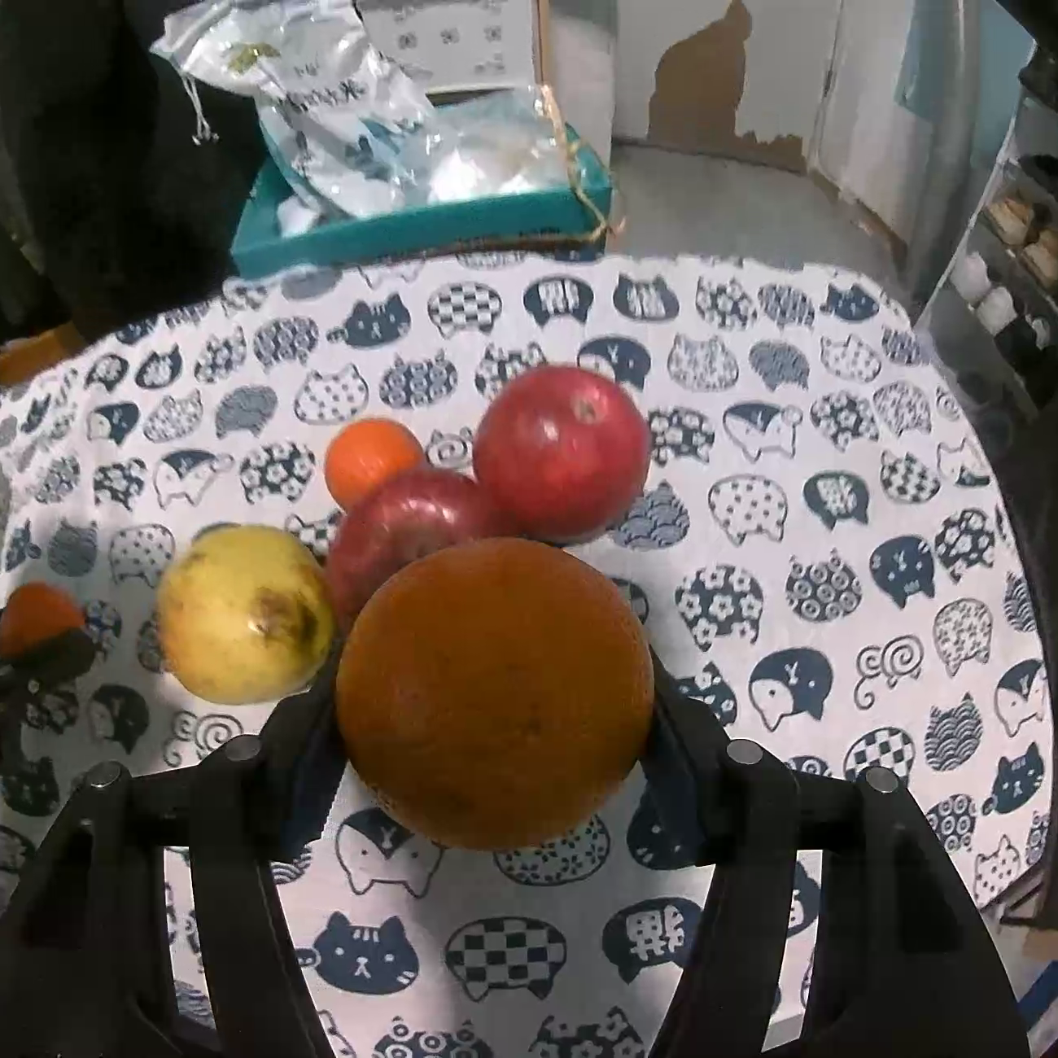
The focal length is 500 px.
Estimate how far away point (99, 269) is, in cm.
40.6
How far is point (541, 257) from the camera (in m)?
0.268
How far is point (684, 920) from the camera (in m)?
0.131
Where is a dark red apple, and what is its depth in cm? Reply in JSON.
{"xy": [561, 446], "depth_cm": 17.2}
